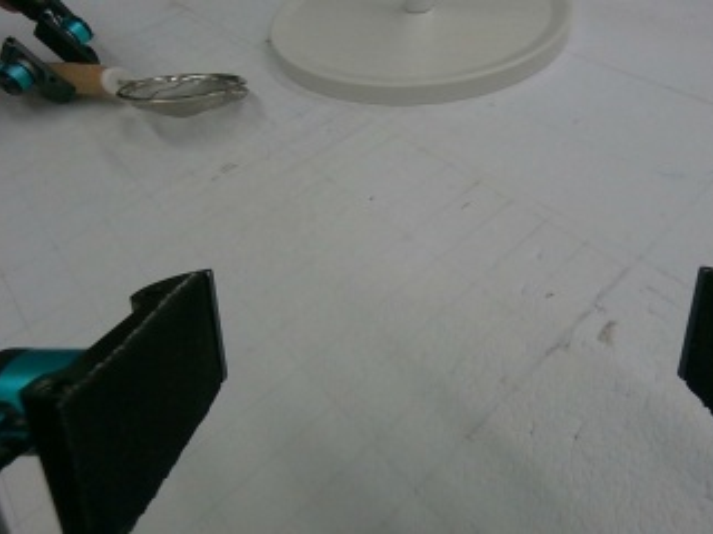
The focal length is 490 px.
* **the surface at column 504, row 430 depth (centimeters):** 14.9
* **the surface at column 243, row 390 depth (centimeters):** 17.4
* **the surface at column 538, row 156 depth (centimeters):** 23.1
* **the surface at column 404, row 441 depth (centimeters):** 15.3
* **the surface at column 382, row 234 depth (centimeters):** 21.3
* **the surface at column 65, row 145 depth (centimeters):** 29.7
